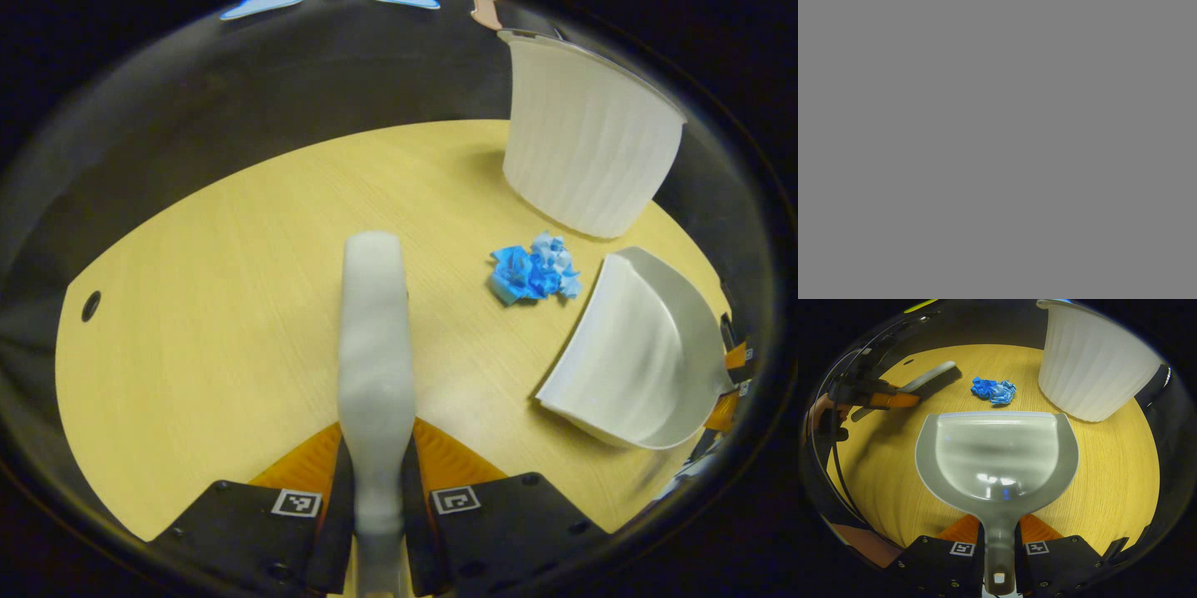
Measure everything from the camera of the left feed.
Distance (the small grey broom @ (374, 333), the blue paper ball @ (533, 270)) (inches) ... 6
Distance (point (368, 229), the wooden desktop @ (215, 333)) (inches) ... 7
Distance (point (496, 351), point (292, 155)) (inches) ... 16
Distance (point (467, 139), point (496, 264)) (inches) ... 14
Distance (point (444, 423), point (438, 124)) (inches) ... 23
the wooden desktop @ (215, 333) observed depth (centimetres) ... 18
